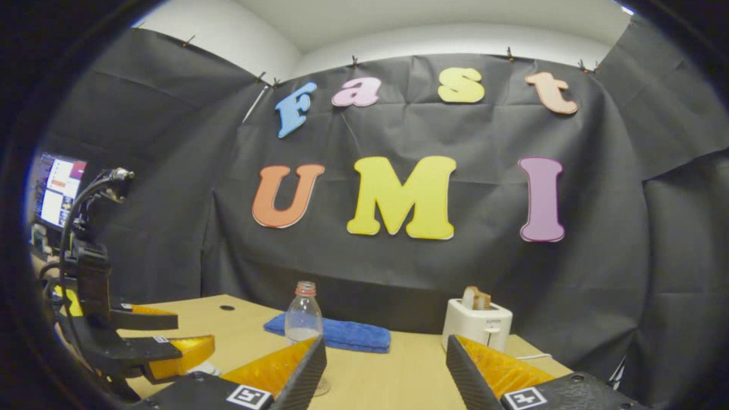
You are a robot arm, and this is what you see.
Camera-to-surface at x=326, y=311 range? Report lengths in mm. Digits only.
784
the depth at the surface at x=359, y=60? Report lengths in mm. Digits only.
1317
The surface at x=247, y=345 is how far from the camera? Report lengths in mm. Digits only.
453
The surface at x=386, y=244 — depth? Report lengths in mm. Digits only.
773
